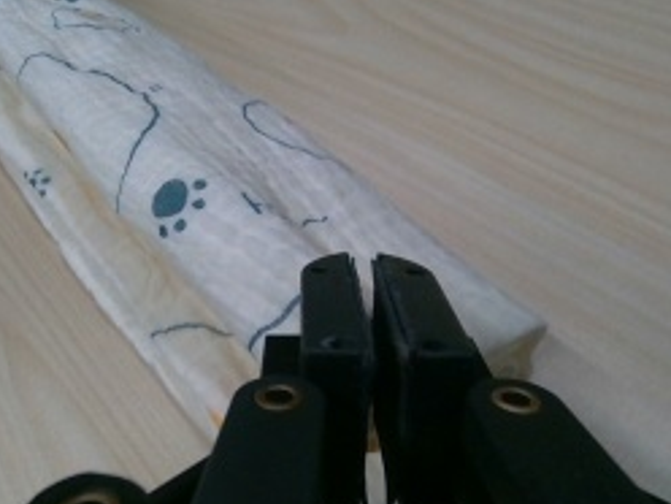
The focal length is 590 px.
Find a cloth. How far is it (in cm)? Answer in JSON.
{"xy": [190, 196], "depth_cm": 16.3}
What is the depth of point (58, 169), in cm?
21.8
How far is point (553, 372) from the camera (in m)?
0.144
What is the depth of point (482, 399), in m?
0.069
